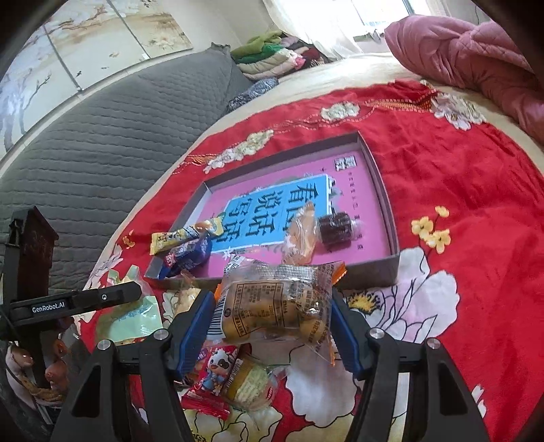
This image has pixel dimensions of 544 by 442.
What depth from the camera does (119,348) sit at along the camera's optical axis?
0.062 meters

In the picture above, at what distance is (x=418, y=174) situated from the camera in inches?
7.49

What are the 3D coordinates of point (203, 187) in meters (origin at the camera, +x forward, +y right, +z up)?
(0.391, -0.131, 0.099)

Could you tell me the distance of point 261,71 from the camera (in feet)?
4.618

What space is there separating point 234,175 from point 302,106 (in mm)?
338

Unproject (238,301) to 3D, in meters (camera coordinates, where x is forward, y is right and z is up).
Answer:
(0.098, -0.015, -0.031)

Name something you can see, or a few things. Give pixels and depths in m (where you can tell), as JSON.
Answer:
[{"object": "grey padded headboard", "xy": [85, 143]}, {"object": "red cow-print packet", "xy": [213, 372], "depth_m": 0.129}, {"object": "round yellow cake", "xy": [250, 383], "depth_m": 0.121}, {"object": "dark round sweet", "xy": [337, 228], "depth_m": 0.172}]

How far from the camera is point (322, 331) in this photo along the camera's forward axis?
0.088 metres

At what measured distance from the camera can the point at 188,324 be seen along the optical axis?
0.267 ft

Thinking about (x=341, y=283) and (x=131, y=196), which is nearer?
(x=341, y=283)

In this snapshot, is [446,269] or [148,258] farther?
[148,258]

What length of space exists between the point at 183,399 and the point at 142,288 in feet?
0.364

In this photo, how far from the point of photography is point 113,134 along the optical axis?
1.981ft

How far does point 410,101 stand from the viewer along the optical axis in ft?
0.954

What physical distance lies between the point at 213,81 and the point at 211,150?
95.9 centimetres

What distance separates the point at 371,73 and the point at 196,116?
920mm

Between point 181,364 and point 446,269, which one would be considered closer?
point 181,364

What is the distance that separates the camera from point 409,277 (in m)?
0.131
